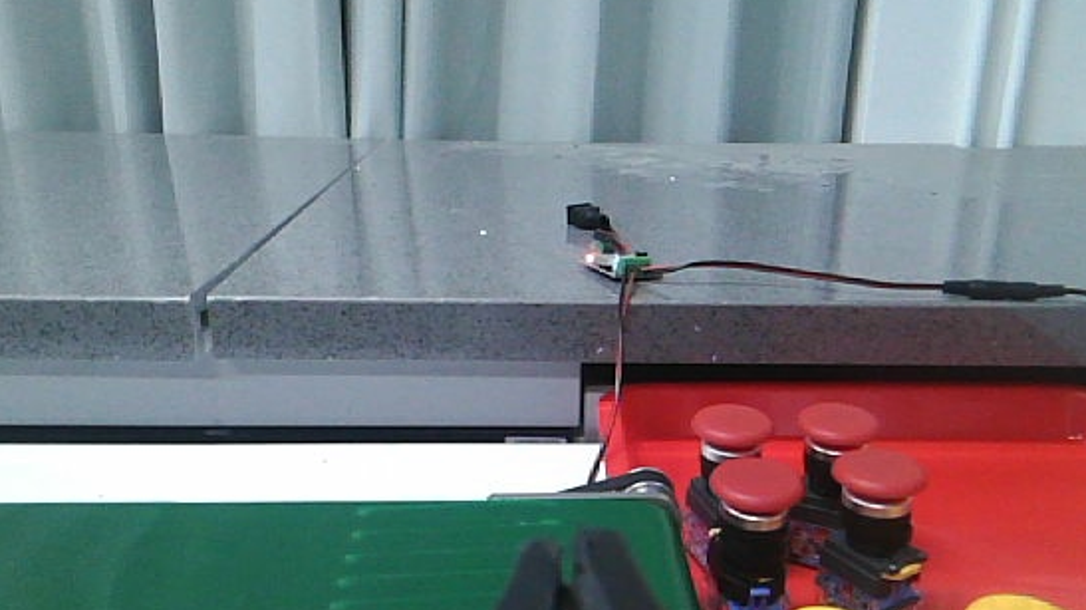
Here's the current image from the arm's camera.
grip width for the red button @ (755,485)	0.037m
